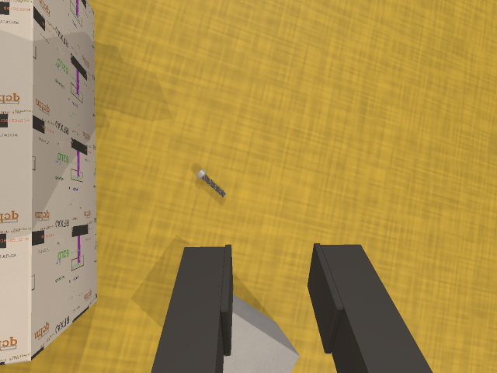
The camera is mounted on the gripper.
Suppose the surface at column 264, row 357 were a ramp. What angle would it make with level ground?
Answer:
0 deg
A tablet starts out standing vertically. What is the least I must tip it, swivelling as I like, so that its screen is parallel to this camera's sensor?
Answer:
78 deg
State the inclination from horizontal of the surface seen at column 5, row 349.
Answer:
0 deg
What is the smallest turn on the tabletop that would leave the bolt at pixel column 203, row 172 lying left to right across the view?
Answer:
42 deg
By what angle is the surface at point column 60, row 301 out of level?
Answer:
90 deg
